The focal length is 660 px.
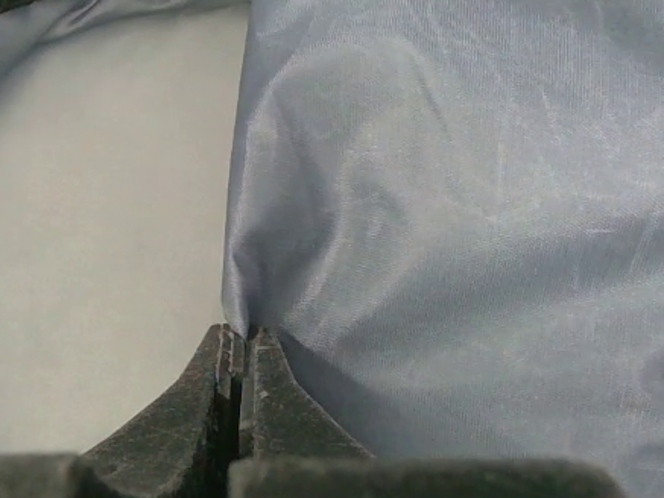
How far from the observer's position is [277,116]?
6.28 inches

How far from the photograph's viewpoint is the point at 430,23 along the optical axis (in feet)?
0.57

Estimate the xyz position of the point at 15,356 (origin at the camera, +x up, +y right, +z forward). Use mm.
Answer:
(-47, -140, 279)

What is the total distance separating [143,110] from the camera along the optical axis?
278mm

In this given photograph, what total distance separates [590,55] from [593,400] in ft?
0.30

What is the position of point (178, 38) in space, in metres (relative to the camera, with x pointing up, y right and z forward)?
(0.089, -0.066, 0.275)

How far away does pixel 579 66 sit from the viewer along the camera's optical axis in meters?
0.18

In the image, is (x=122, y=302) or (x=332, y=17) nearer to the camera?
(x=332, y=17)

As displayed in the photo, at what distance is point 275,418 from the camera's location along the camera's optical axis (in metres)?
0.09

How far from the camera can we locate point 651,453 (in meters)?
0.18

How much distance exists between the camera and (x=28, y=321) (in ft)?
0.92

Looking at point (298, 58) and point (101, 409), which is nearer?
point (298, 58)

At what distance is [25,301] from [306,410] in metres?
0.23

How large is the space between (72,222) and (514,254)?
0.20 m

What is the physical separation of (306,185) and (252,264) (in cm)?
2.3

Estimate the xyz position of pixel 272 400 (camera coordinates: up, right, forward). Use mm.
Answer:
(-22, -9, 96)

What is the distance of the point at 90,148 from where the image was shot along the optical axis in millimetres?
280

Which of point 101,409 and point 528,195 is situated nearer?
point 528,195

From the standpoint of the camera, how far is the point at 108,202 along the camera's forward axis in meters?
0.28

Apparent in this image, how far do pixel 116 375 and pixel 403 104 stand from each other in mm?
177

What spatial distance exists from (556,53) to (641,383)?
8.8 cm
